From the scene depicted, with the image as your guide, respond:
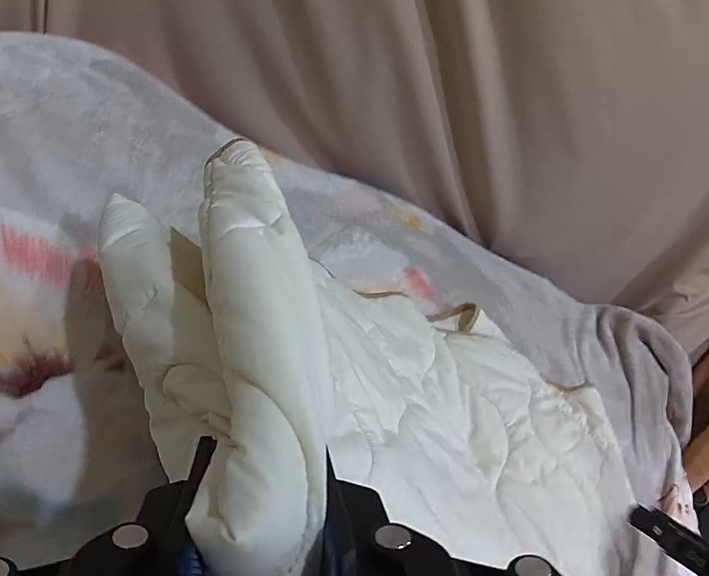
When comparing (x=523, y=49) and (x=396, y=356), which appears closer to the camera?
(x=396, y=356)

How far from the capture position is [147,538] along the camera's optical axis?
6.5 cm

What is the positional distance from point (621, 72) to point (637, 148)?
12.6 centimetres

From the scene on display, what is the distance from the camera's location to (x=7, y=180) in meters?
0.270

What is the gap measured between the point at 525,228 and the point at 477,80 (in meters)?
0.250

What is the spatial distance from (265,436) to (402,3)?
17.16 inches

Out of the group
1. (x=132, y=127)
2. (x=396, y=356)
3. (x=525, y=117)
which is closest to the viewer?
(x=396, y=356)

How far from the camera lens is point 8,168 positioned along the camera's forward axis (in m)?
0.275

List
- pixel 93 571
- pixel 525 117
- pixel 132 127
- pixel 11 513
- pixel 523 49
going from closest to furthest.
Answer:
pixel 93 571
pixel 11 513
pixel 132 127
pixel 523 49
pixel 525 117

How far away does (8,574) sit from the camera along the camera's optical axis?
4.9 cm

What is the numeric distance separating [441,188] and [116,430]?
477 mm

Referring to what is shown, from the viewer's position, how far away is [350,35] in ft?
1.364

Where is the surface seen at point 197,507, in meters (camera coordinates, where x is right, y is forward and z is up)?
(-0.028, 0.075, -0.040)

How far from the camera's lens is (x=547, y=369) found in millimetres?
547

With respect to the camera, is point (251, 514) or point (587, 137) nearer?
point (251, 514)

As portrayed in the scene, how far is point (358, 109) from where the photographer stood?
0.483m

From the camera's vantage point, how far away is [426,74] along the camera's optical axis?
0.452 metres

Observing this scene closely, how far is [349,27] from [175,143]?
0.673 ft

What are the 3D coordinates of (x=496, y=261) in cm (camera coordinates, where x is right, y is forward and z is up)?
(20.1, 63.6, 3.8)

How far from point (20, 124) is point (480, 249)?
557mm

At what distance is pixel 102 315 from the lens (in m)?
0.268

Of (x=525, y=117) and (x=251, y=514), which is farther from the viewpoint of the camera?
(x=525, y=117)

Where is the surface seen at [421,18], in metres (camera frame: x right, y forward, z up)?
(0.078, 0.405, 0.265)
